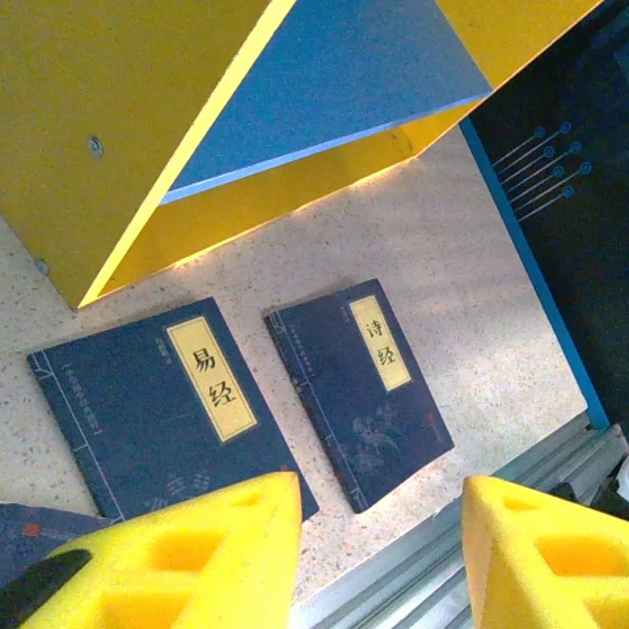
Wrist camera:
> How far does the TCP still need to travel forward to reach the level of the blue board at <349, 71>?
About 39.1 cm.
> What distance along the pointing axis separates the jaws from the navy book at <342, 346>?
About 33.9 cm.
> Where is the navy book at <342, 346> left-right relative to the gripper fingers, and how far?
3.6 cm left.
> Before approaching the blue board at <349, 71>, how far must I move horizontally and vertically to be lined up?
2.8 cm left, then 6.1 cm up.
